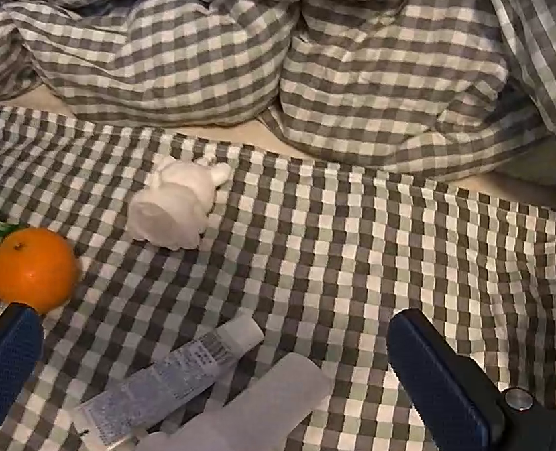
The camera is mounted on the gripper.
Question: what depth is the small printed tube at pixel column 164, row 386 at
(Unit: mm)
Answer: Depth: 204 mm.

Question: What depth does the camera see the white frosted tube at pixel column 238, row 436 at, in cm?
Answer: I'd say 17.3 cm.

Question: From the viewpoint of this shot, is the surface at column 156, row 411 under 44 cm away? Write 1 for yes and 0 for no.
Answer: 1

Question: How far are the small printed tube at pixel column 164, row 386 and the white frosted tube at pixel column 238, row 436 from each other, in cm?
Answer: About 5.3 cm.

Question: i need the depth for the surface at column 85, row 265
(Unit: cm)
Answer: The camera is 25.1 cm from the surface at column 85, row 265.

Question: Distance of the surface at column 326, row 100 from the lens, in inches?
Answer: Depth: 11.8 in.

